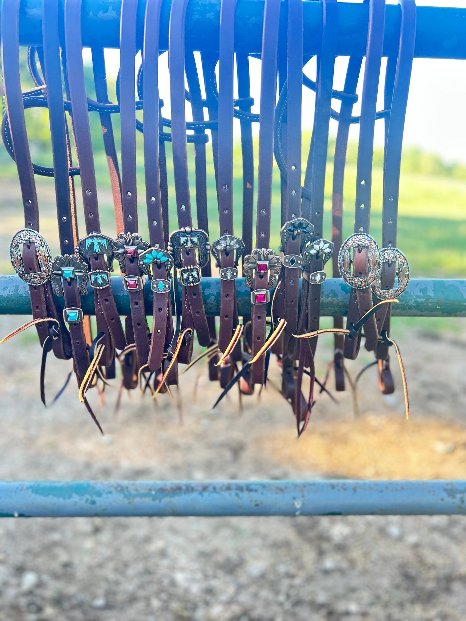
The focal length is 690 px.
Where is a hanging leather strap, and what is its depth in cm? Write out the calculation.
Position in the image: (339, 200)
Endpoints: (337, 389), (351, 56)
Size in the image = √((351 - 337)² + (389 - 56)²) = 333 px
Physical size ≈ 38.1 cm
Depth = focal length · physical size / size in the image = 690 · 38.1 / 333 = 78.9 cm
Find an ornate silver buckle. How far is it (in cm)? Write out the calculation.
Position in the image: (41, 256)
Endpoints: (22, 228), (41, 284)
Size in the image = √((41 - 22)² + (284 - 228)²) = 59 px
Physical size ≈ 6.0 cm
Depth = focal length · physical size / size in the image = 690 · 6.0 / 59 = 70.2 cm
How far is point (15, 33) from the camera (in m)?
0.68
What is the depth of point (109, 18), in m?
0.70
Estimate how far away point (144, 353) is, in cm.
75.5
